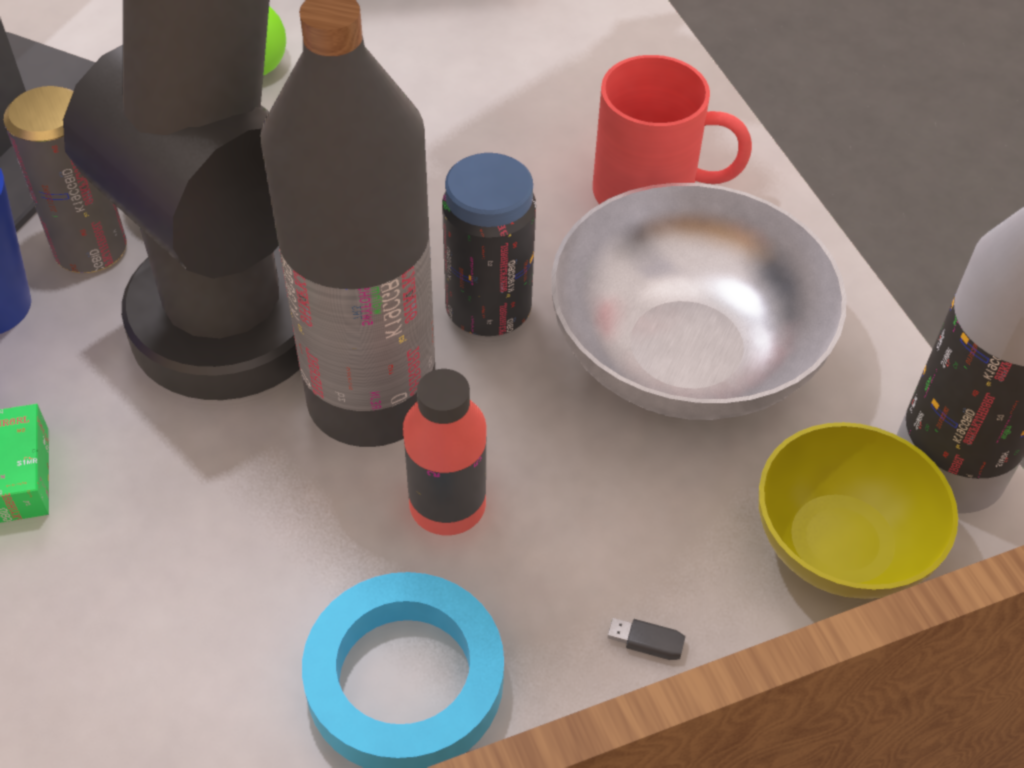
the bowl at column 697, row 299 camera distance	95.3 centimeters
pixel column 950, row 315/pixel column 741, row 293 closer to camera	pixel column 950, row 315
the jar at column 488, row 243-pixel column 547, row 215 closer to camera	the jar at column 488, row 243
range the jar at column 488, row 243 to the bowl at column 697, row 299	18.1 centimeters
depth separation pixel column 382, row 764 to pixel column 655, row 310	21.6 centimeters
